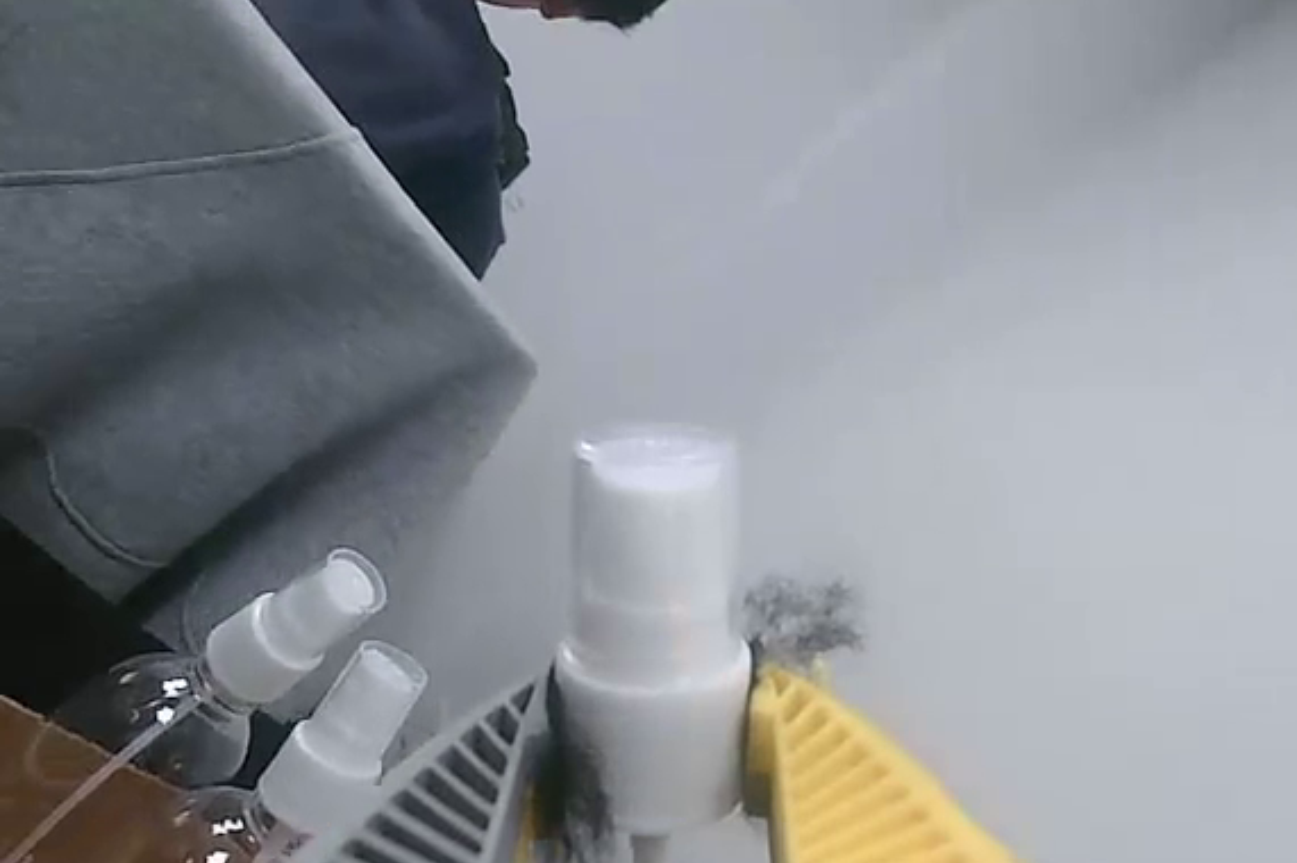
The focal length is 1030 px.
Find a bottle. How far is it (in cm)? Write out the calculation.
Position in the image: (275, 643)
Opposite edges: (112, 753), (364, 621)
Size in the image = sqrt((364 - 112)^2 + (753 - 621)^2) = 284 px
True size: about 7.0 cm
Depth = focal length * true size / size in the image = 1030 * 7.0 / 284 = 25.4 cm
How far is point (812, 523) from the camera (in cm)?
113.2
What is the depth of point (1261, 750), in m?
0.78
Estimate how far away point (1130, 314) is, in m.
1.04
